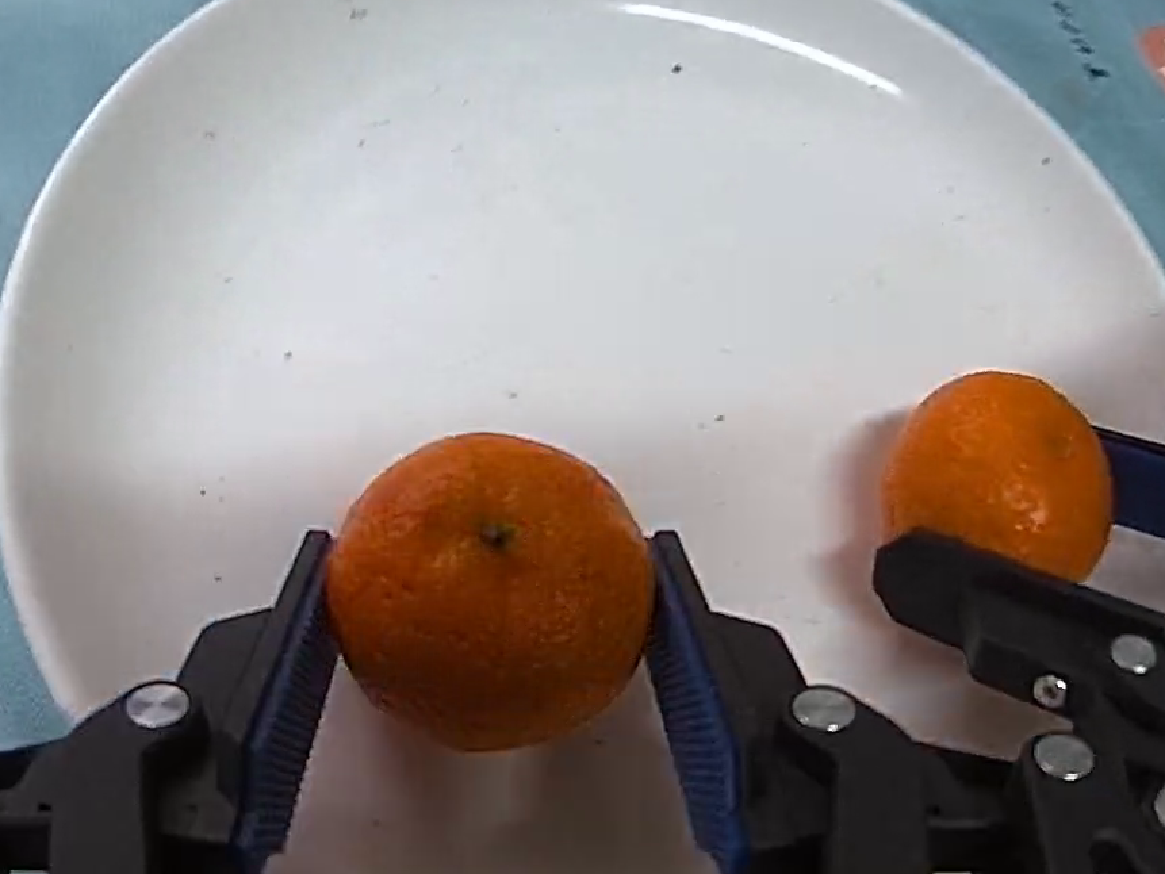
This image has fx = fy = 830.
Q1. As the frame is displayed, does the orange at (490, 568) sit down or up from the white oval plate at (648, 196)?
A1. down

Q2. Is the orange at (490, 568) under 7.5cm across?
A2. Yes

Q3. The orange at (490, 568) is the target. Does the white oval plate at (648, 196) need to go farther from the camera or closer to it to reach it? Answer with one word.
A3. closer

